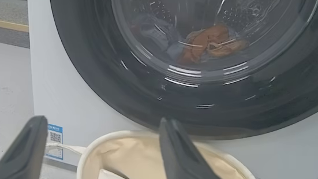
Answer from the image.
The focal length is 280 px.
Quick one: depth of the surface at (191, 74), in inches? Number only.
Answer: 20.7
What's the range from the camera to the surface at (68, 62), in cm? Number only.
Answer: 51.4
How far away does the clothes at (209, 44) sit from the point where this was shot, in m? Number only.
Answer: 0.558
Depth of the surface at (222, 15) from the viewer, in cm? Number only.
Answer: 51.9
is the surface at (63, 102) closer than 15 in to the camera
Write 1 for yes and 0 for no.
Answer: 0
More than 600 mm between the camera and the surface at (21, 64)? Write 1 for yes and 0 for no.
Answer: 1
